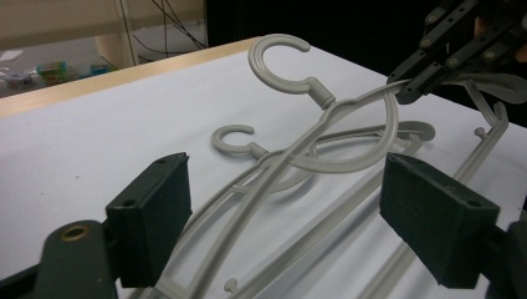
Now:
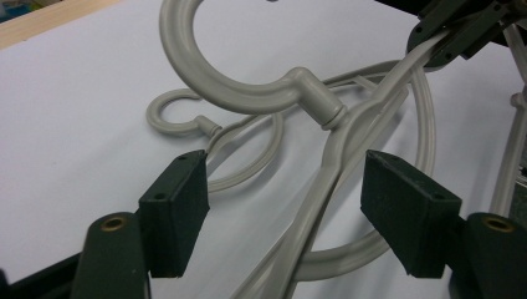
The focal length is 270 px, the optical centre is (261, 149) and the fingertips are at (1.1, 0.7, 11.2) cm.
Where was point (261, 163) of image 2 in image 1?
[298, 179]
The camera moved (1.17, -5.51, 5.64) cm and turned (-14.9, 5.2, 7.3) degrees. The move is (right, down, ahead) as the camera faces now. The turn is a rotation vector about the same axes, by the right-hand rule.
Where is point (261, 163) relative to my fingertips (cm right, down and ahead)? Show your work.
Match in image 1: (298, 179)
Lens distortion: small
With the camera's turn undone = (298, 179) rotated by (14.9, -5.2, -7.3) degrees = (272, 105)
Parallax in y = 105 - 163 = -58 px
Pixels from centre = 105 - 149 = -44 px
Depth = (focal length × move down - pixels from centre × move ahead) / parallax = (270 × (-5.51) - (-44) × 5.64) / (-58) = (-1487.7 - (-248.16)) / (-58) = -1239.54 / (-58) = 21.4 cm
Right of the camera = (x - centre x) × depth / focal length = (261 - 261) × 21.4 / 270 = 0.0 cm
Down from the camera = (y - centre y) × depth / focal length = (163 - 149) × 21.4 / 270 = 1.1 cm
Offset = (right, down, depth) - fingertips = (0.0, 1.1, 21.4) - (1.1, 0.7, 11.2) = (-1.1, 0.4, 10.2) cm
Between the fingers? no
